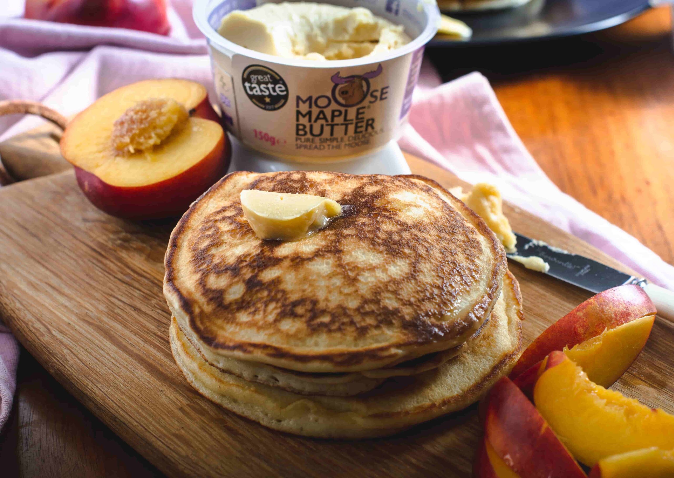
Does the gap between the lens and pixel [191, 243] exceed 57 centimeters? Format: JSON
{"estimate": false}
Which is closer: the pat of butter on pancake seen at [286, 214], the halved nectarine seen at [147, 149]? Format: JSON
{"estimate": "pat of butter on pancake"}
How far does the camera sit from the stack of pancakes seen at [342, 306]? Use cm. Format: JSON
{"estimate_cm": 26.5}
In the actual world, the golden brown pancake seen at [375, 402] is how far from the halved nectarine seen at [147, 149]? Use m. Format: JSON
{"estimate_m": 0.152}
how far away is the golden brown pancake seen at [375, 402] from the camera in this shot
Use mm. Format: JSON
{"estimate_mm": 269}
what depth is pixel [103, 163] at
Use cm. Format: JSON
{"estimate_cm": 35.1}
